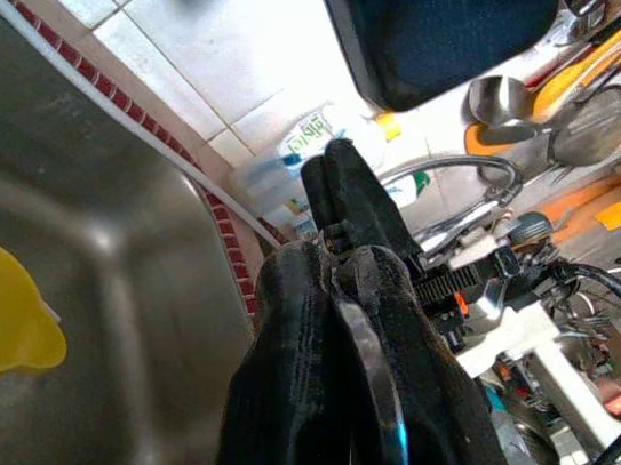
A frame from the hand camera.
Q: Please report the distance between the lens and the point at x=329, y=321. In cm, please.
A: about 7.1 centimeters
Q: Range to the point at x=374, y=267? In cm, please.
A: about 8.8 centimeters
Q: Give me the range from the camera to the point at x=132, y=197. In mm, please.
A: about 467 millimeters
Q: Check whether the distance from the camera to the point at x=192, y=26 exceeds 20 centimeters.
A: yes
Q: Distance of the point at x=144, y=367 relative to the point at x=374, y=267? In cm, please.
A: about 41.1 centimeters
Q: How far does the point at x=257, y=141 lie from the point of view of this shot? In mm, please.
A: about 614 millimeters
